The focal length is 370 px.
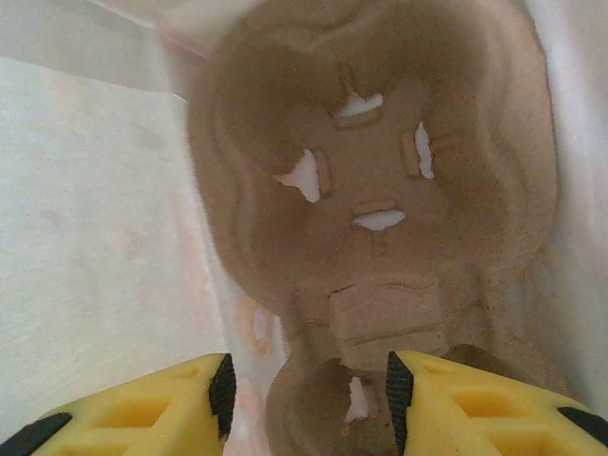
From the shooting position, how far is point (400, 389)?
84 millimetres

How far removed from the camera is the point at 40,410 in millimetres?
202

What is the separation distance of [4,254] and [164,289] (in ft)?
0.297

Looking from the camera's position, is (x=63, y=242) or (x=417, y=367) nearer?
(x=417, y=367)

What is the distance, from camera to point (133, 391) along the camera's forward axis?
70 mm

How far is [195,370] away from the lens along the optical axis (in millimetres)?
80

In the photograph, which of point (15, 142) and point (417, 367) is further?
point (15, 142)

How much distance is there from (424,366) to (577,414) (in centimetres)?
2.7

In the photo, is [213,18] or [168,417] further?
[213,18]

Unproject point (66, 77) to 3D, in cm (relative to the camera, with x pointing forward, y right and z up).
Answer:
(17.3, -11.3, 7.1)

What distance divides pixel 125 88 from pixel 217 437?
15.6cm

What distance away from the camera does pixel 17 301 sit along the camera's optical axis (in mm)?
196

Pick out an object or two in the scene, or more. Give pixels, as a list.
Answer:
- brown pulp cup carrier (370,189)

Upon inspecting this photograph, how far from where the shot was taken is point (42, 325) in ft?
0.646

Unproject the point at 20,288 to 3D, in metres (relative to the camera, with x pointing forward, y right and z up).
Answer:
(0.195, -0.152, -0.032)

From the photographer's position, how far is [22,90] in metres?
0.177

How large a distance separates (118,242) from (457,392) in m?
0.168

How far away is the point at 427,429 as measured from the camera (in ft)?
0.218
